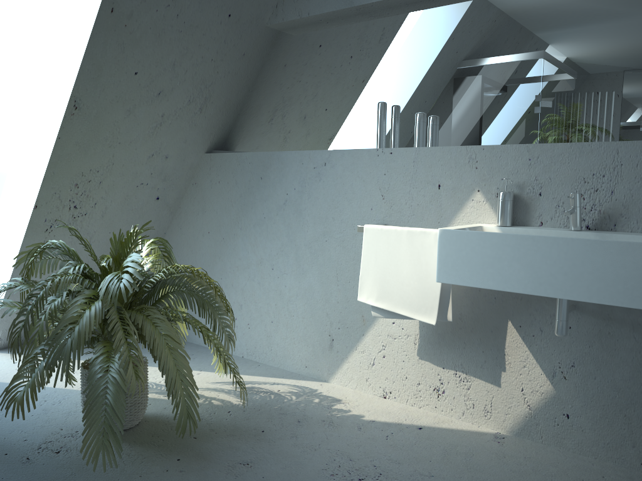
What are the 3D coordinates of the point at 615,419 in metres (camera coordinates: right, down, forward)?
(1.12, 0.68, 2.11)

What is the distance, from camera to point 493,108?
2435 mm

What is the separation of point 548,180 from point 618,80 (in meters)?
0.45

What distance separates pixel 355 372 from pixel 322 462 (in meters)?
0.78

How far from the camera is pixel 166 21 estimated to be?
2645 mm

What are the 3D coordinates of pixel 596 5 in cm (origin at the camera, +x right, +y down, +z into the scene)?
(107, -91, 216)

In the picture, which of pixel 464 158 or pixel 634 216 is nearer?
pixel 634 216

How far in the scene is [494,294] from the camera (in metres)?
2.37

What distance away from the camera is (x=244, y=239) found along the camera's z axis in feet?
10.7

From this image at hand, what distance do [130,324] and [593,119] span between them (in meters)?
1.95

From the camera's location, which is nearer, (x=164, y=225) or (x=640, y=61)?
(x=640, y=61)

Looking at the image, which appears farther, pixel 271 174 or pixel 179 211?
pixel 179 211

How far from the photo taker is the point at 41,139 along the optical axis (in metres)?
2.78

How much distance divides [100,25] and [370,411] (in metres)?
2.12

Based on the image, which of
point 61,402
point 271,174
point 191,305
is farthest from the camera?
point 271,174

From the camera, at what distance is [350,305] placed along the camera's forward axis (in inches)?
112

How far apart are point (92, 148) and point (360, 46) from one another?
1.47 meters

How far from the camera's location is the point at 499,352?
2.37 meters

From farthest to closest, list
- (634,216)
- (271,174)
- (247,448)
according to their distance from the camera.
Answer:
(271,174) → (247,448) → (634,216)

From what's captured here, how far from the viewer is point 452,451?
221cm

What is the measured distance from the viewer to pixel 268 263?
3169 mm

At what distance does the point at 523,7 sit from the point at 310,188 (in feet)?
4.25

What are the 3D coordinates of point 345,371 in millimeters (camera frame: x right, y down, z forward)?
(128, 678, 2884)
